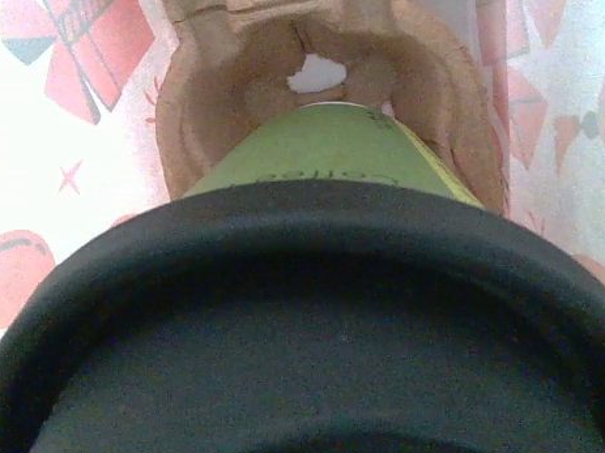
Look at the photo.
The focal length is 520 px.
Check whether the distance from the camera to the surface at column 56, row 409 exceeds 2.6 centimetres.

Yes.

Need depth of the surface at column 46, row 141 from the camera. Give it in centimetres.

Approximately 15.8 centimetres.

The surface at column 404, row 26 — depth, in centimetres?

Approximately 13.7 centimetres.

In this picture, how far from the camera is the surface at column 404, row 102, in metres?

Approximately 0.152 metres.

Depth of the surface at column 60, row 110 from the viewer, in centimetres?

Approximately 15.5 centimetres.

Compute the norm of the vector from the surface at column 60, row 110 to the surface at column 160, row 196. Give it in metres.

Approximately 0.038 metres.

